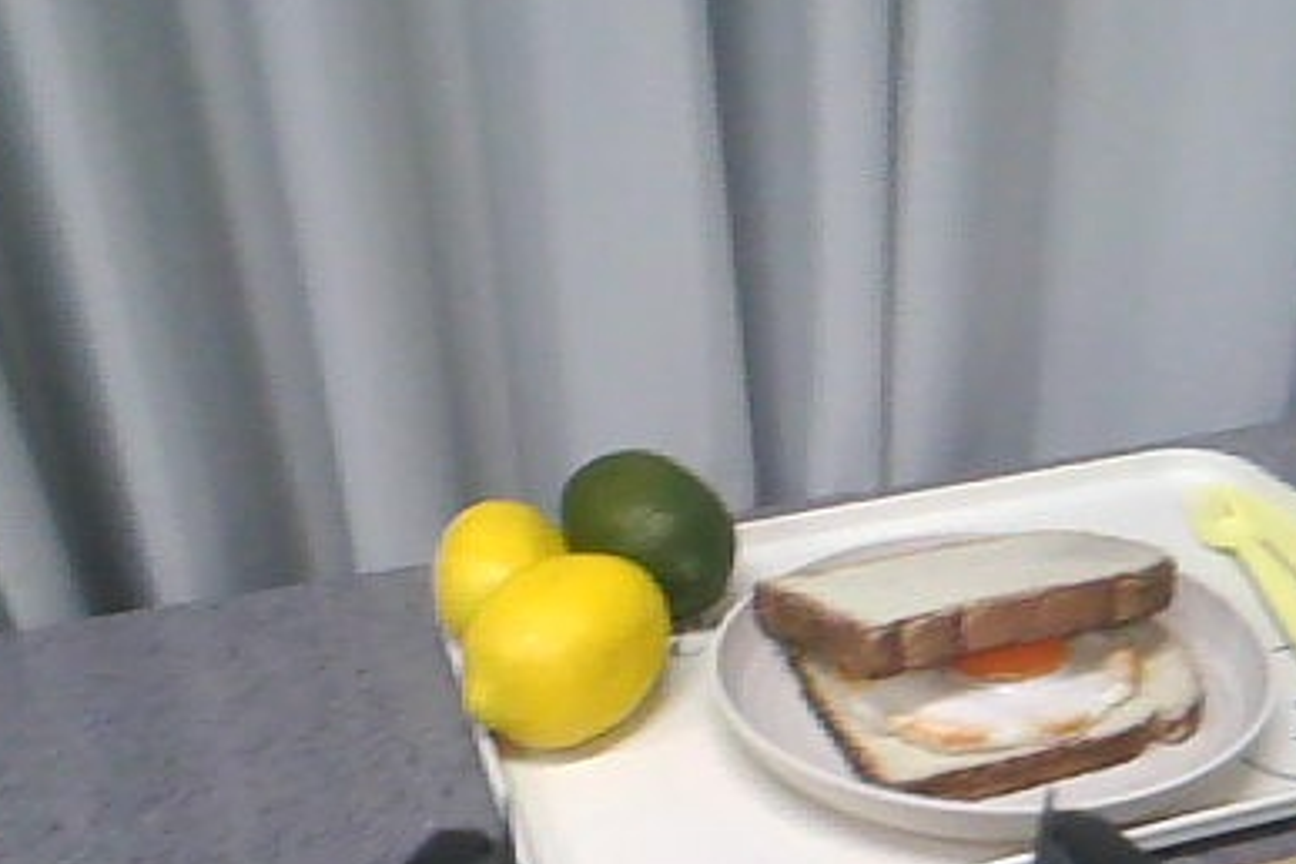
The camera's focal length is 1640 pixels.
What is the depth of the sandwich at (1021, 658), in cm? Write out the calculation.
Real size ~ 13.7 cm
Endpoints: (807, 701), (1168, 629)
Apparent size = sqrt((1168 - 807)**2 + (701 - 629)**2) = 368 px
Distance = focal length * real size / apparent size = 1640 * 13.7 / 368 = 61.1 cm
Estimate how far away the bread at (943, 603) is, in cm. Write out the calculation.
Real size ~ 14.6 cm
Endpoints: (774, 637), (1171, 558)
Apparent size = sqrt((1171 - 774)**2 + (637 - 558)**2) = 405 px
Distance = focal length * real size / apparent size = 1640 * 14.6 / 405 = 59.1 cm
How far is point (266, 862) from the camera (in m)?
0.542
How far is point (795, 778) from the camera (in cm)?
54.1
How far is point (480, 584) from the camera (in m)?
0.615
